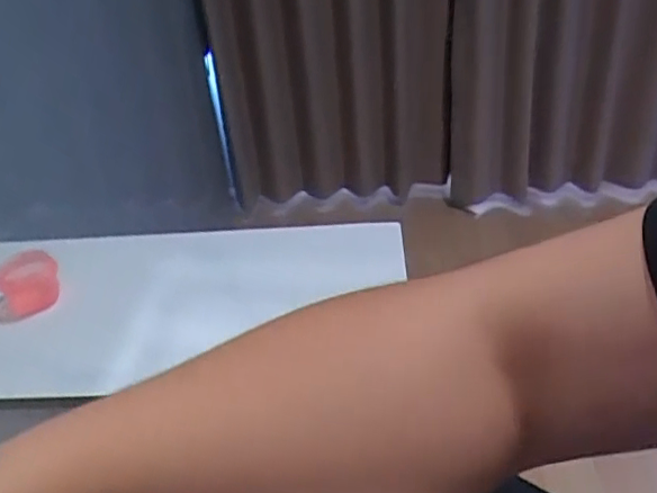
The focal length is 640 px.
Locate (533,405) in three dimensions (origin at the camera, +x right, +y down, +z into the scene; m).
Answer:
(0.088, 0.068, 0.275)

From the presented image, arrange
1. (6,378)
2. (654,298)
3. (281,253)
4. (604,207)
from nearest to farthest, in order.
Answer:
(654,298), (6,378), (281,253), (604,207)

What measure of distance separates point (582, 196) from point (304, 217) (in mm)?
920

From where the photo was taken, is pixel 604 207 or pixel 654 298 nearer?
pixel 654 298

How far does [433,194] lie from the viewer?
2191 millimetres

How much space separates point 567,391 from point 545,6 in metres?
1.432

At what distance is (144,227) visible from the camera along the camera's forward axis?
8.288 feet

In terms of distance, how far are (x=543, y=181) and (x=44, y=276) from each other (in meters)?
2.047

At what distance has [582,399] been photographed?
267 millimetres

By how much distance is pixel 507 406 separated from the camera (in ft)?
0.905

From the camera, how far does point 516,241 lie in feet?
7.364

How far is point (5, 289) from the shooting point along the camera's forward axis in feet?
1.450

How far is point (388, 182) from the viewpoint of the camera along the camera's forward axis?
2.212 m

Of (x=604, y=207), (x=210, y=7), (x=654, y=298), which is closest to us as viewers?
(x=654, y=298)

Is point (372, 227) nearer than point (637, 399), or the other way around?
point (637, 399)

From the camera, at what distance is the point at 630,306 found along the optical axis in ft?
0.859

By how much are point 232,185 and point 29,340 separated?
1.944m

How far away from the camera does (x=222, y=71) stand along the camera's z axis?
6.085 ft

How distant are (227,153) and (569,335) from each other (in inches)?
78.06

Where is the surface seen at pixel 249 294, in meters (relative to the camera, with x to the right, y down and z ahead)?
(-0.059, 0.035, 0.472)

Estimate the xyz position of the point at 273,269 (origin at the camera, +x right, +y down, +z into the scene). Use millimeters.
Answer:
(-43, 18, 501)

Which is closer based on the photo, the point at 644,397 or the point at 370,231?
the point at 644,397

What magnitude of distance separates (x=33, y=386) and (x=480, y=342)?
0.276 meters
